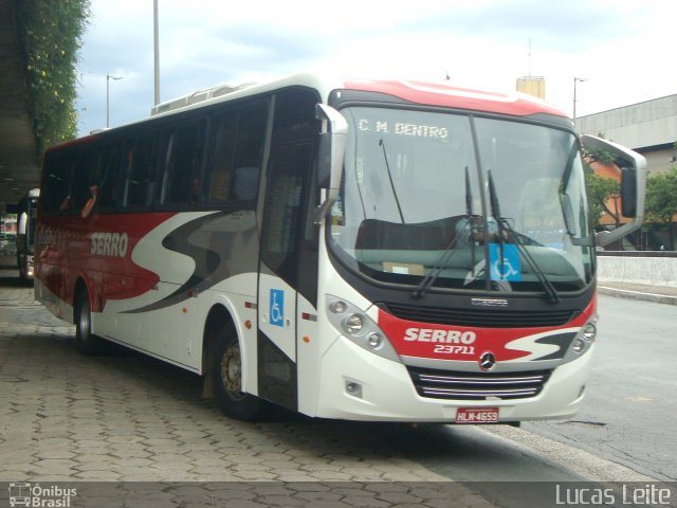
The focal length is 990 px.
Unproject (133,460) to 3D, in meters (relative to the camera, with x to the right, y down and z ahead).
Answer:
(-1.45, 1.47, 7.02)

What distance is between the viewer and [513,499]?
6.37 m

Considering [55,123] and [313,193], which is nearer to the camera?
[313,193]

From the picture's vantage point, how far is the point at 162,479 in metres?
6.49

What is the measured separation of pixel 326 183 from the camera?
6918 millimetres

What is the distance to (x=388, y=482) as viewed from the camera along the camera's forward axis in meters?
6.70

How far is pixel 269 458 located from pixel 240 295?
5.75 feet

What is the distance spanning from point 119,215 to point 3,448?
5440mm

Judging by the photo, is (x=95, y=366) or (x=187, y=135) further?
(x=95, y=366)

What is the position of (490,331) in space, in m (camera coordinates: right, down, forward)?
(1.12, 0.57, 7.27)

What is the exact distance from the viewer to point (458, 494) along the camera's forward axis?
637cm

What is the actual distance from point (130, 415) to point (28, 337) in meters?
7.79

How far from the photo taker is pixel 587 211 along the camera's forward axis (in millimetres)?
8031

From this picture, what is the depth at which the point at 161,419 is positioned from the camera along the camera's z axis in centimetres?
881

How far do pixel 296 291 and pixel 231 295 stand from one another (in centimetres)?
138

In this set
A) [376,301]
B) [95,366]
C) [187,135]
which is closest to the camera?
[376,301]

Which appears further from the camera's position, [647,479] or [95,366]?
[95,366]

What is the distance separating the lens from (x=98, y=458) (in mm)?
7043

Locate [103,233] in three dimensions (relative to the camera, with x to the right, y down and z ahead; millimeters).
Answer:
(-3071, -269, 12891)

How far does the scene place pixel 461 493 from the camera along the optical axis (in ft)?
21.0

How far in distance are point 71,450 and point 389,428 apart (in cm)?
287

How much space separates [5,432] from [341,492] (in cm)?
310

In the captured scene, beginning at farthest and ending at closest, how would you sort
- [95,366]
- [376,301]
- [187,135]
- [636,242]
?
[636,242], [95,366], [187,135], [376,301]
